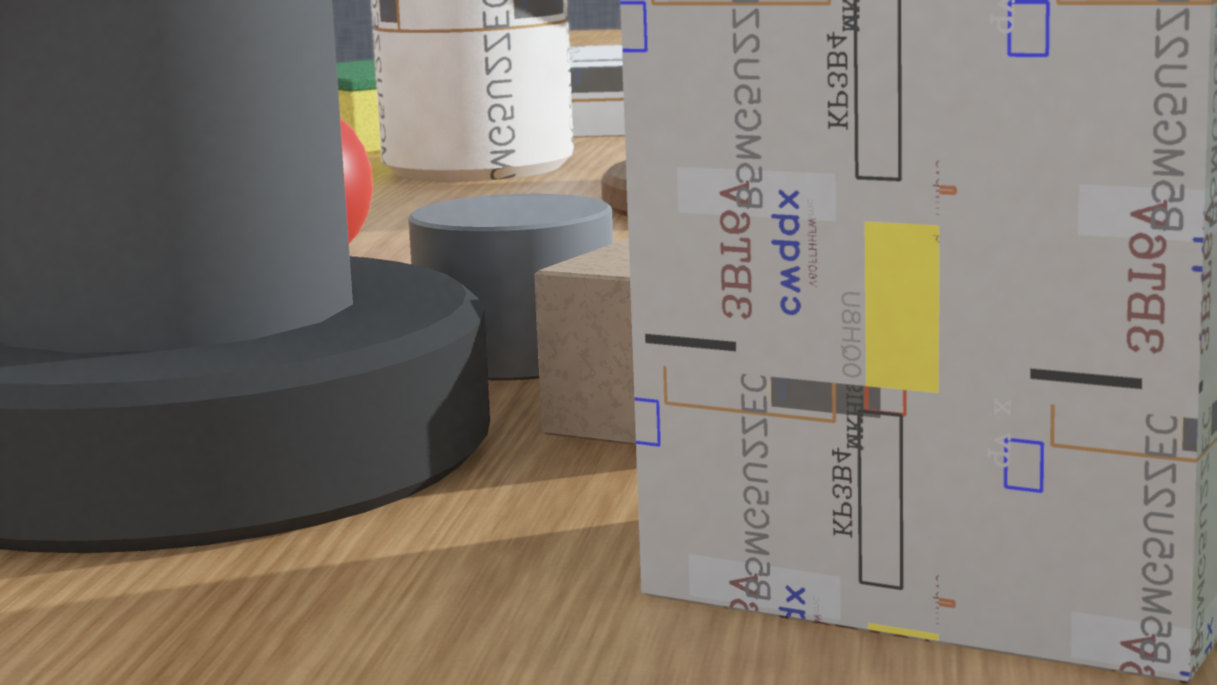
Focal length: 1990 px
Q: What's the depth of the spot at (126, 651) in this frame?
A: 34.7 cm
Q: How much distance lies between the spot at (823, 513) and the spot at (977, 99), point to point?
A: 7.6 cm
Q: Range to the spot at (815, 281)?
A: 33.2 cm
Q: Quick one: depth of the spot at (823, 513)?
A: 34.1 cm
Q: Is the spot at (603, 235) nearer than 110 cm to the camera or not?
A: Yes
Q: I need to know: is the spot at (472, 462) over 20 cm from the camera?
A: Yes
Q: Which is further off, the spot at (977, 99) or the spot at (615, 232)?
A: The spot at (615, 232)
